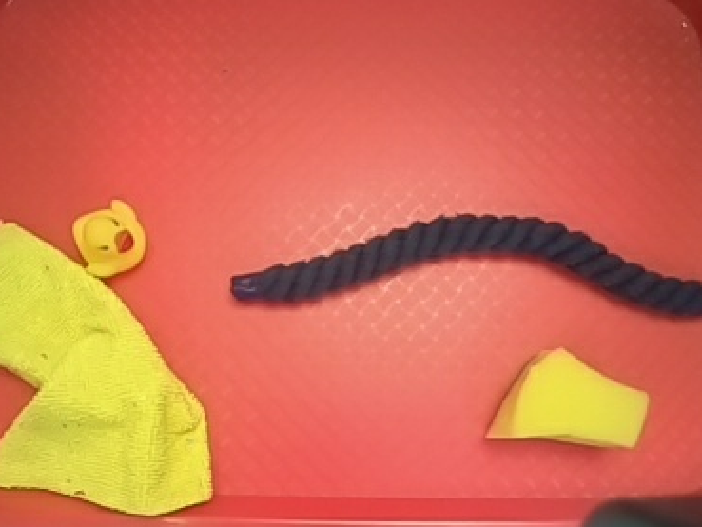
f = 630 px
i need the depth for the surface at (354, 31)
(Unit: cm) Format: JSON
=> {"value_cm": 32.9}
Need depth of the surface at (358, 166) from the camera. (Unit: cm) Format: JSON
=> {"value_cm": 31.3}
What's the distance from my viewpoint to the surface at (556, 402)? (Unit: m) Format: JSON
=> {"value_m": 0.261}
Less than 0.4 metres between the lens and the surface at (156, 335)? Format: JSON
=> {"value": true}
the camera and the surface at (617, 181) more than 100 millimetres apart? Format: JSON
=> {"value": true}
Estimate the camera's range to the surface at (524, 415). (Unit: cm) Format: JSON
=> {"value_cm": 25.9}
